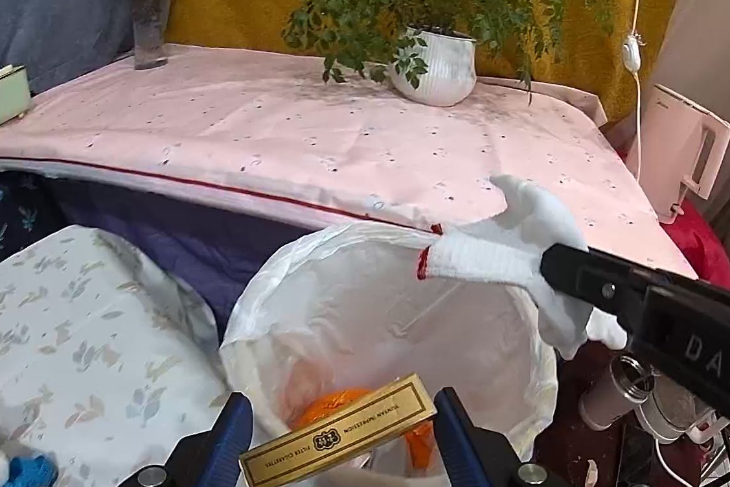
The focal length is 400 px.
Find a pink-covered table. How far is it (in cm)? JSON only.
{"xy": [339, 145], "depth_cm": 47.9}
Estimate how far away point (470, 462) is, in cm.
8.1
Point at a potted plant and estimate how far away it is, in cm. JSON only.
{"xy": [436, 67], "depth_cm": 58.6}
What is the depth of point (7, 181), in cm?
52.4
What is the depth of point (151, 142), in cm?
43.6
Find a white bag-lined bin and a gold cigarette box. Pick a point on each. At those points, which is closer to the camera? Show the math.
White bag-lined bin: pixel (339, 288), depth: about 40.2 cm
Gold cigarette box: pixel (339, 434), depth: about 10.3 cm
Comparison: 10.3 < 40.2
Closer: gold cigarette box
